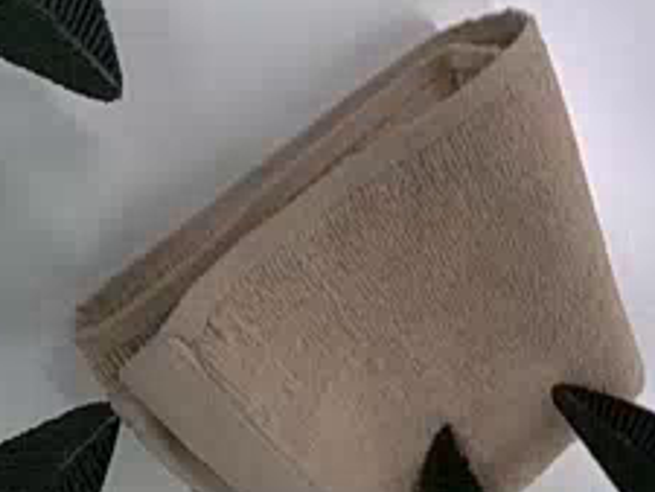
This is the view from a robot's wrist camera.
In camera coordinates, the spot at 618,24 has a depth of 30.8 cm.
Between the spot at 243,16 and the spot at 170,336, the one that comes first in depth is the spot at 170,336.
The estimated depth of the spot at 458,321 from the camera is 24.8 cm.
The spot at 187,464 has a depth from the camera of 19.4 cm.
